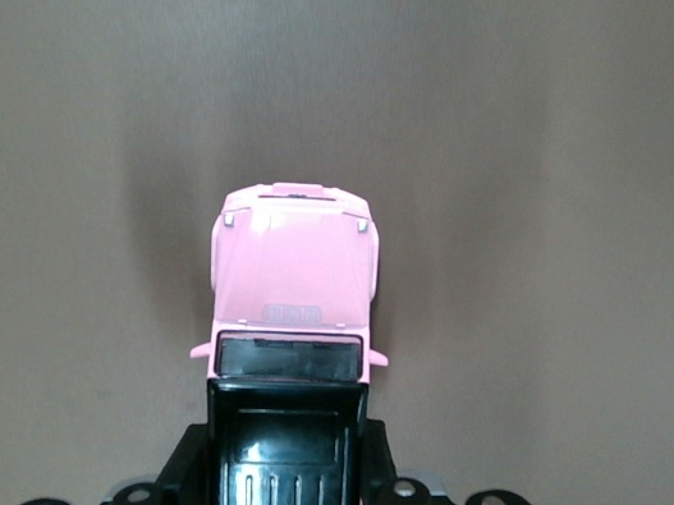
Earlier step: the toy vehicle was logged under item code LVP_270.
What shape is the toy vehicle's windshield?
The windshield is roughly rectangular.

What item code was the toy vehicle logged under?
The toy vehicle was logged under item code LVP_270.

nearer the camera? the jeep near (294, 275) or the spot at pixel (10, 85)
The jeep near (294, 275)

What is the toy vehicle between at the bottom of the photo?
The toy vehicle is between the black gripper fingers.

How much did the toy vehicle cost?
I can't tell the toy vehicle's price from this photo.

